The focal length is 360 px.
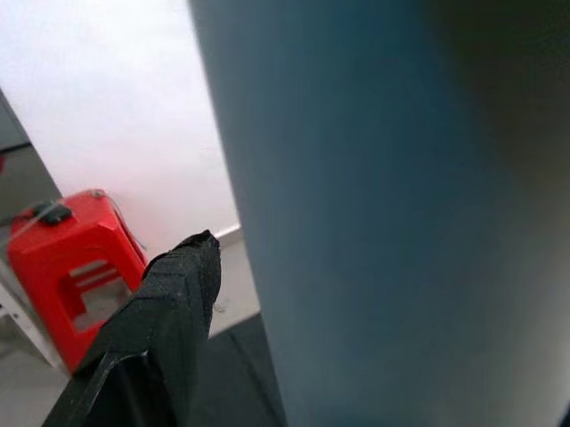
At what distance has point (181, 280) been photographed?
0.255 feet

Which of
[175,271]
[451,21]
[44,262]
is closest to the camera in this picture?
[451,21]

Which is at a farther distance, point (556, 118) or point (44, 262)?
point (44, 262)

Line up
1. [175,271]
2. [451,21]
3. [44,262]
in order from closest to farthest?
[451,21] → [175,271] → [44,262]

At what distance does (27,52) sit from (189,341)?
1.034m

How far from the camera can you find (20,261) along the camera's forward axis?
81.9cm

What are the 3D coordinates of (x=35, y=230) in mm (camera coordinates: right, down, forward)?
(-614, 45, 878)

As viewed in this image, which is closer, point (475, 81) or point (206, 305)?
point (475, 81)

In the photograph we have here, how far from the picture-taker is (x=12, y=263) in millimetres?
820

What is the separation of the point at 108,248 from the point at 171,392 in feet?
3.093

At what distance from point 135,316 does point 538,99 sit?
75mm

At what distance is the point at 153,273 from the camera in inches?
3.28

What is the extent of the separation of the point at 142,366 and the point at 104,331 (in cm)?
1.3

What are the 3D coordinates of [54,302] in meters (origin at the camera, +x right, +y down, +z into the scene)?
(-0.577, 0.227, 0.898)

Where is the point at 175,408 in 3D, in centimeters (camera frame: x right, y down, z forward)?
(-2.0, 3.6, 6.5)

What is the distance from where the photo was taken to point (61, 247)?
845 millimetres

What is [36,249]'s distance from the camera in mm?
821

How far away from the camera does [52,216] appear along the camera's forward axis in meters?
0.916

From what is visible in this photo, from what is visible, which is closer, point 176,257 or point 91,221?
point 176,257

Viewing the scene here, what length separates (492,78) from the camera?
45mm

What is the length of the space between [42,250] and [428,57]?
0.980m

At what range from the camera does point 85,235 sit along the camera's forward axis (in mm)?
864
